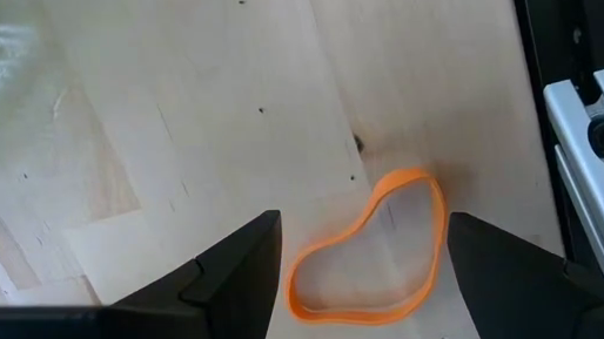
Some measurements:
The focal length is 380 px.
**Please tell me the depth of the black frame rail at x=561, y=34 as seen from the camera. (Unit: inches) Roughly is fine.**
3 inches

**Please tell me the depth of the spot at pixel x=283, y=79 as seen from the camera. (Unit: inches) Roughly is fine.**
4 inches

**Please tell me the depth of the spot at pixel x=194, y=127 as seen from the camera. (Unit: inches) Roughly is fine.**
5 inches

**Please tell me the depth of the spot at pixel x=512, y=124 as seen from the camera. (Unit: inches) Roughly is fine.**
4 inches

